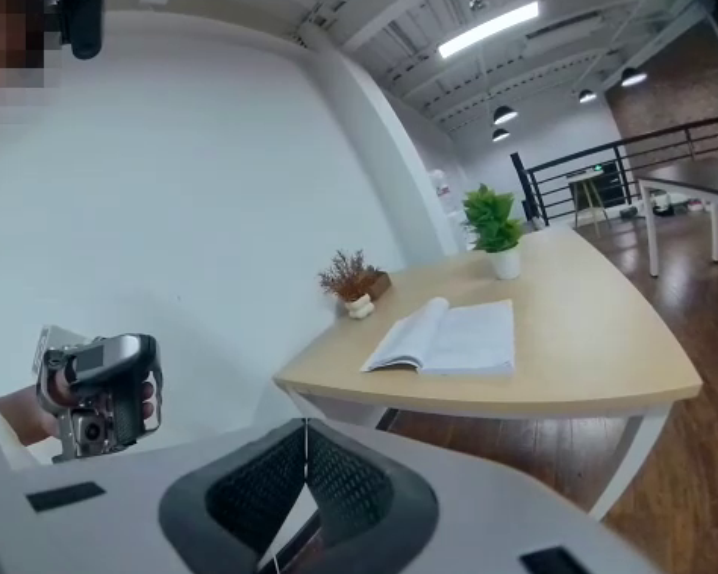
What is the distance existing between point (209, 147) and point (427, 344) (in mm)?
1051

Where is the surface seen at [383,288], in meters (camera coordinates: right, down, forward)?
(0.122, 0.007, 1.125)

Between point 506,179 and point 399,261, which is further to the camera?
point 506,179

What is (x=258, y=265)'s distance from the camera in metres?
0.806

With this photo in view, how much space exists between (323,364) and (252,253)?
48.4 cm

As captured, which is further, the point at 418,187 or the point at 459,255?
the point at 418,187

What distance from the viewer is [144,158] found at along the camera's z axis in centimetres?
52.3

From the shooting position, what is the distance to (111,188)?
0.428 m

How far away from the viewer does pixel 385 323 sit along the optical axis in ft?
2.578

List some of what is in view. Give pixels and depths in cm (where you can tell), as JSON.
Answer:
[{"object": "table", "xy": [602, 365]}, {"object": "book", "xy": [450, 336], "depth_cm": 52.7}, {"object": "small green potted plant", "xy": [491, 226], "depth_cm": 64.1}]

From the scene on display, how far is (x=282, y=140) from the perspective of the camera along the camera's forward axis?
108.4cm

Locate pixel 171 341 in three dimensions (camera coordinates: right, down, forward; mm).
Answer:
(-529, 152, 507)

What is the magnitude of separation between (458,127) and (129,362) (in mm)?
6411

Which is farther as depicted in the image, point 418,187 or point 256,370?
point 418,187

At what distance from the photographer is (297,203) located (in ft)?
3.457

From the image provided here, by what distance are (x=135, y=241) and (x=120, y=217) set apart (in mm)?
95

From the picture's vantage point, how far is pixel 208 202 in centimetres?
69.4

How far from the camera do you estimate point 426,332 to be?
555 millimetres
